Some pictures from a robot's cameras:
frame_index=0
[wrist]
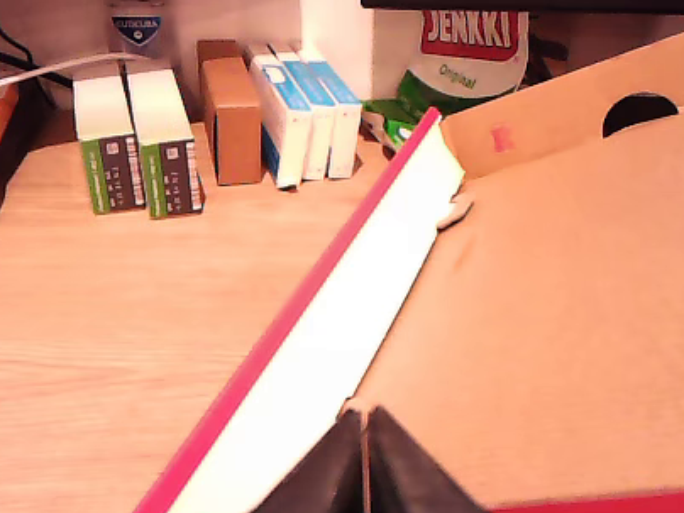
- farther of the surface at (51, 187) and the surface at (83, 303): The surface at (51, 187)
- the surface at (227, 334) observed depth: 14.3 in
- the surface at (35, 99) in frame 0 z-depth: 22.9 in
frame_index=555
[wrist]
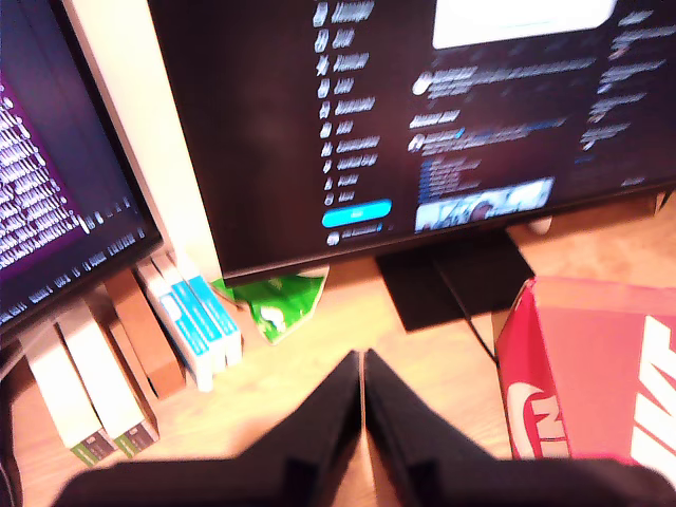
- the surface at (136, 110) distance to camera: 15.8 in
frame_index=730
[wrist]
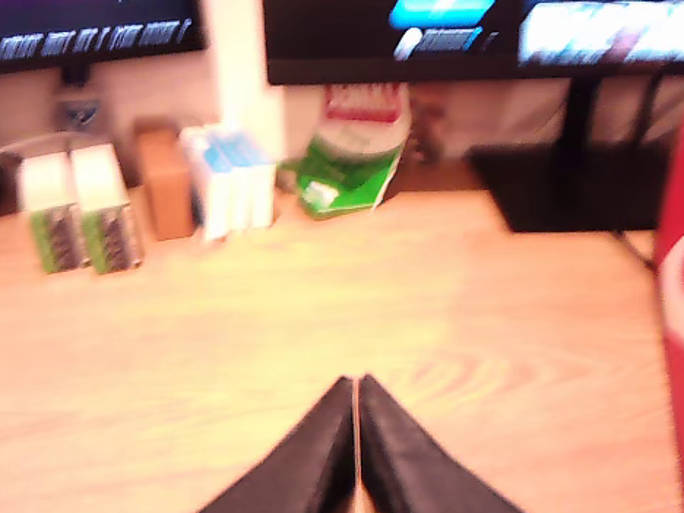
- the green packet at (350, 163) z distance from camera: 23.1 in
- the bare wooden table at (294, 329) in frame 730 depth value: 15.6 in
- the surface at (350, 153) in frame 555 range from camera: 15.3 in
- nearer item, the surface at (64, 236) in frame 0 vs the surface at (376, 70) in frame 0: The surface at (64, 236) in frame 0
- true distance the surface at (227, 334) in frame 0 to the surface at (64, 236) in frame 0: 5.5 in
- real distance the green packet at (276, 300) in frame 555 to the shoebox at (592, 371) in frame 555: 13.1 in
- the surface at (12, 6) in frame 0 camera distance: 22.3 in
